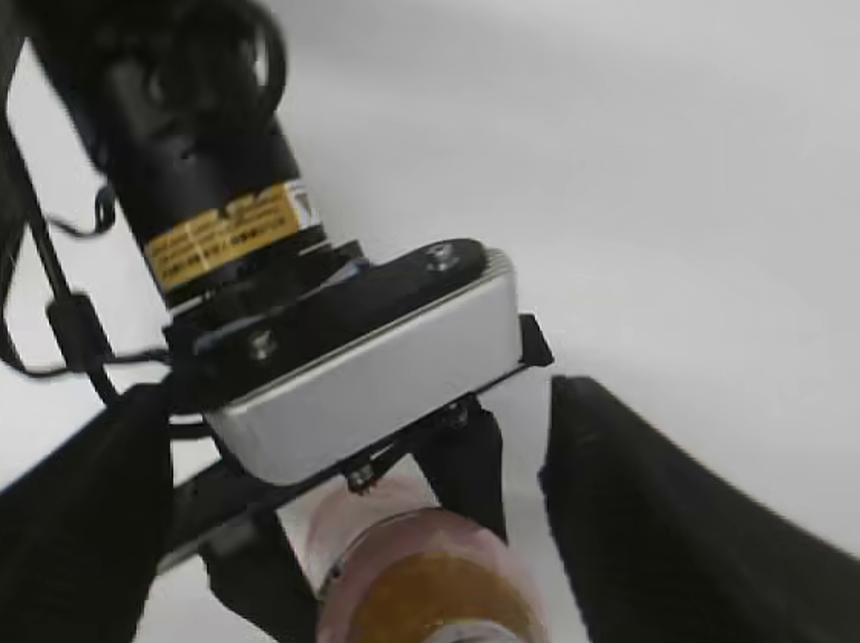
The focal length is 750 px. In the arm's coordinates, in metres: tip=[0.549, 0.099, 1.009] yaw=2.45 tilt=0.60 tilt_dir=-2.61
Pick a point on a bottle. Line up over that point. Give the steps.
Bottle: pixel (422, 588)
Spot straight below the gripper: (326, 424)
Gap right in the image ~ 0.028 m
Gap up in the image ~ -0.040 m
Image right, in the arm's axes = (cos(yaw), sin(yaw)) = (cos(2.45), sin(2.45)) = (-0.770, 0.638)
Image up, in the arm's axes = (-sin(yaw), cos(yaw)) = (-0.638, -0.770)
Move = gap right * image right + gap up * image up = 0.028 * (-0.770, 0.638) + (-0.040) * (-0.638, -0.770) = (0.004, 0.049) m
New position = tip + move = (0.549, 0.099) + (0.004, 0.049) = (0.553, 0.148) m
Length of the move = sqrt(0.004**2 + 0.049**2) = 0.049 m
Lined up to begin with (within 0.02 m)? 0.049 >= 0.02, so no
